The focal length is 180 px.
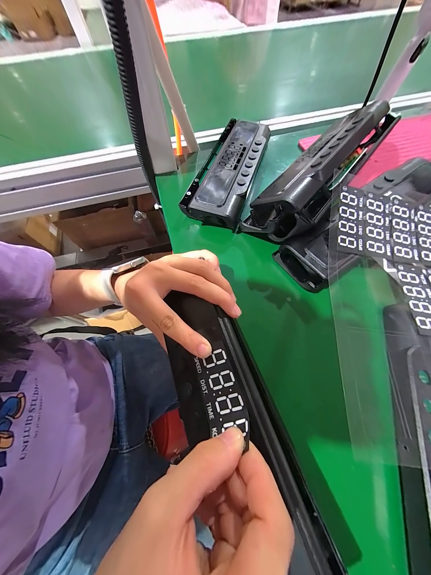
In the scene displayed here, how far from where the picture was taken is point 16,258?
239 mm

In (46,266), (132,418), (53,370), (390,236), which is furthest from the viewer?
(132,418)

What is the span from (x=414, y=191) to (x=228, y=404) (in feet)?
1.05

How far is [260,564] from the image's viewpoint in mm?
71

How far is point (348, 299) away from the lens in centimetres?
21.2

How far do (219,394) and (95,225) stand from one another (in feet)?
3.55

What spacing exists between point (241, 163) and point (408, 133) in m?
0.33

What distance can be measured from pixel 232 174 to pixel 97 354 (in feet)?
1.32

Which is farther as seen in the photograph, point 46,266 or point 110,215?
point 110,215

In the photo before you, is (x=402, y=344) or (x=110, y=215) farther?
(x=110, y=215)

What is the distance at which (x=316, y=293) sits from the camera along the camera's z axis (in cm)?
21.6

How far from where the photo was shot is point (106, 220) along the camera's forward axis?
93.1cm

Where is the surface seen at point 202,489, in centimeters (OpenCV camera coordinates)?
(-0.7, 10.5, 9.4)

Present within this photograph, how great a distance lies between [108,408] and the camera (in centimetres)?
30.4

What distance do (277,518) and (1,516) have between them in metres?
0.25

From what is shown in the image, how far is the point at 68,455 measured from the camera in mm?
245

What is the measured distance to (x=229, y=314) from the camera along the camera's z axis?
0.16 meters

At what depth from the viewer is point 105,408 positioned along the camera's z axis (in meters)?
0.30

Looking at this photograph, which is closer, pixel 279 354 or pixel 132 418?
pixel 279 354

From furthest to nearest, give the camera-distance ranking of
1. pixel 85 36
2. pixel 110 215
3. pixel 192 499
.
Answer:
pixel 110 215, pixel 85 36, pixel 192 499

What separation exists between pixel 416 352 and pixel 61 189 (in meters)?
0.60

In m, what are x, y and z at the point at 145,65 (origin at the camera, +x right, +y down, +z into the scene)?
(-0.085, -0.269, 0.220)

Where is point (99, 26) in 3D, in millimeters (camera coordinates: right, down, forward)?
(-482, -1082, 752)
